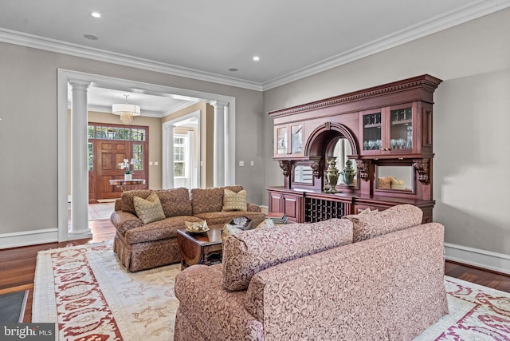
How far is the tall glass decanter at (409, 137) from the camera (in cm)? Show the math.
Endpoints: (409, 125), (409, 148)
Real size ≈ 28.1 cm
Size in the image = 148 - 125 = 23 px
Focal length ≈ 290 px
Distance from the camera = focal length · real size / size in the image = 290 · 28.1 / 23 = 354.3 cm
